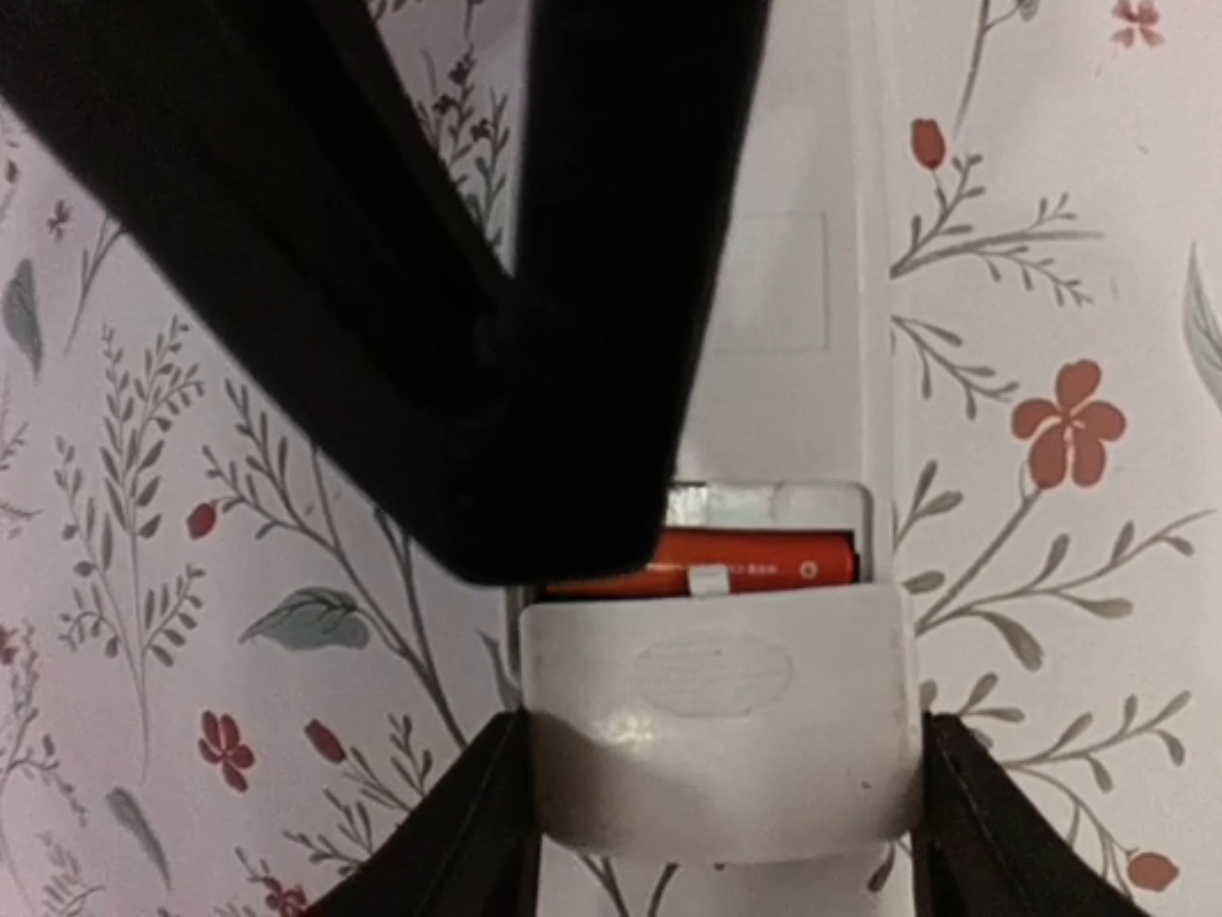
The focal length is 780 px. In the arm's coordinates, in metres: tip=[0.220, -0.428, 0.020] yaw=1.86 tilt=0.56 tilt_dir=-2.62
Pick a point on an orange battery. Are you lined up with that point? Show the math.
Orange battery: pixel (763, 559)
Spot straight below the gripper: (726, 758)
Offset right in the picture ≈ 0.005 m
Offset up in the picture ≈ 0.027 m
Picture right, in the arm's axes = (cos(yaw), sin(yaw)) = (cos(1.86), sin(1.86)) = (-0.285, 0.958)
Picture up, in the arm's axes = (-sin(yaw), cos(yaw)) = (-0.958, -0.285)
Move = offset right · picture right + offset up · picture up = 0.005 · (-0.285, 0.958) + 0.027 · (-0.958, -0.285) = (-0.027, -0.003) m
New position = tip + move = (0.220, -0.428) + (-0.027, -0.003) = (0.193, -0.431) m
Distance to move = √((-0.027)² + (-0.003)²) = 0.027 m
Lined up (within 0.02 m)? 0.027 ≥ 0.02, so no
